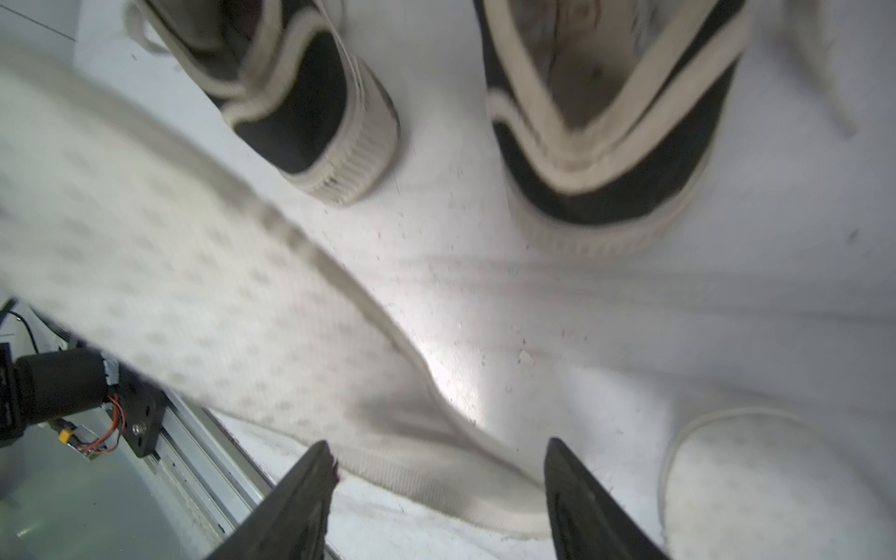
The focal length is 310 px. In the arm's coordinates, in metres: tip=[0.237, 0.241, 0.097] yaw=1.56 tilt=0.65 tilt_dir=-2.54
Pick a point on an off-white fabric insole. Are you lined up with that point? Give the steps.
Off-white fabric insole: pixel (760, 494)
Going straight down, the gripper lands at: (496, 389)
Gap right in the picture ≈ 0.104 m
Gap up in the picture ≈ -0.026 m
Picture right, in the arm's axes = (cos(yaw), sin(yaw)) = (cos(1.56), sin(1.56)) = (0.011, 1.000)
Picture up, in the arm's axes = (-sin(yaw), cos(yaw)) = (-1.000, 0.011)
Move = gap right × picture right + gap up × picture up = 0.104 × (0.011, 1.000) + (-0.026) × (-1.000, 0.011) = (0.027, 0.104) m
Goal = tip + move = (0.237, 0.241) + (0.027, 0.104) = (0.264, 0.345) m
Length of the move = √(0.027² + 0.104²) = 0.107 m
Lined up (within 0.02 m)? 0.107 ≥ 0.02, so no
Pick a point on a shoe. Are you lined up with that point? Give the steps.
Shoe: pixel (300, 98)
Going straight down, the gripper lands at: (496, 389)
Gap right in the picture ≈ -0.074 m
Gap up in the picture ≈ 0.128 m
Picture right, in the arm's axes = (cos(yaw), sin(yaw)) = (cos(1.56), sin(1.56)) = (0.011, 1.000)
Picture up, in the arm's axes = (-sin(yaw), cos(yaw)) = (-1.000, 0.011)
Move = gap right × picture right + gap up × picture up = -0.074 × (0.011, 1.000) + 0.128 × (-1.000, 0.011) = (-0.129, -0.073) m
Goal = tip + move = (0.237, 0.241) + (-0.129, -0.073) = (0.108, 0.168) m
Length of the move = √((-0.129)² + (-0.073)²) = 0.148 m
Lined up (within 0.02 m)? 0.148 ≥ 0.02, so no
